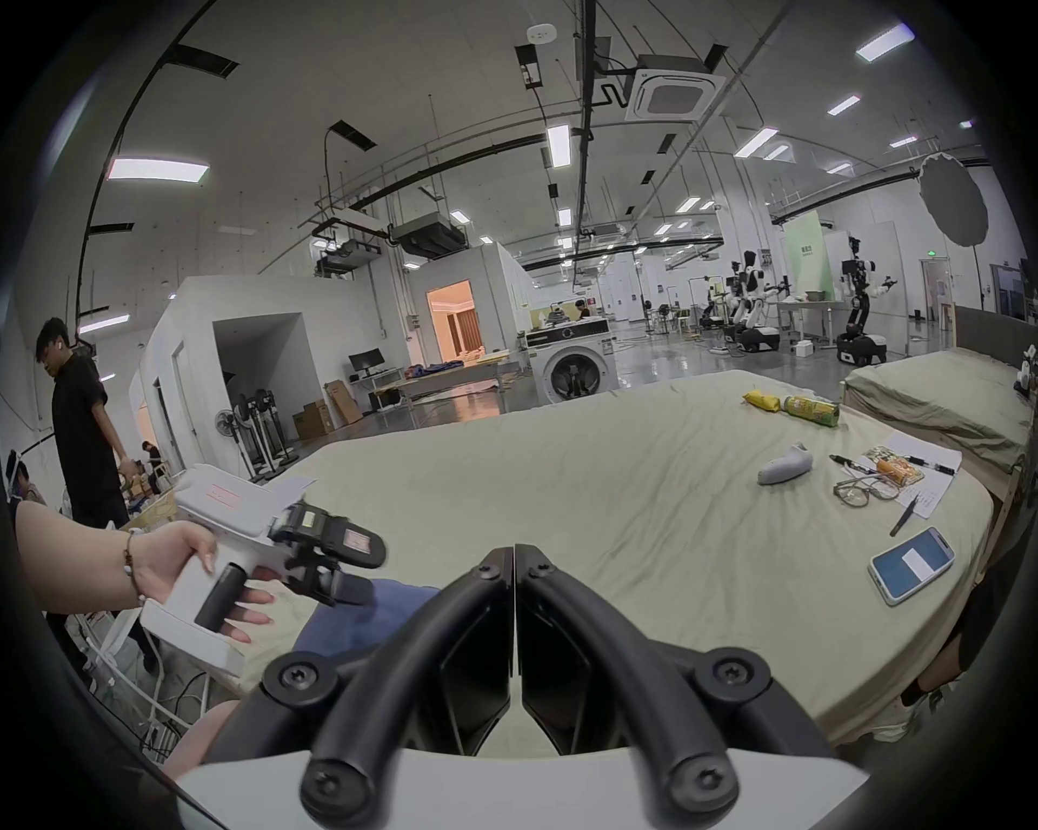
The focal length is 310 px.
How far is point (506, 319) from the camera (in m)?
6.810
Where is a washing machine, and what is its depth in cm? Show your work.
Pixel: (571, 355)
Endpoints: (531, 370), (613, 350)
Apparent size = √((613 - 531)² + (370 - 350)²) = 84 px
True size ≈ 59.3 cm
Depth = focal length × true size / apparent size = 310 × 59.3 / 84 = 218.8 cm
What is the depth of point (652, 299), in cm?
708.4
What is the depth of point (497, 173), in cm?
632.7
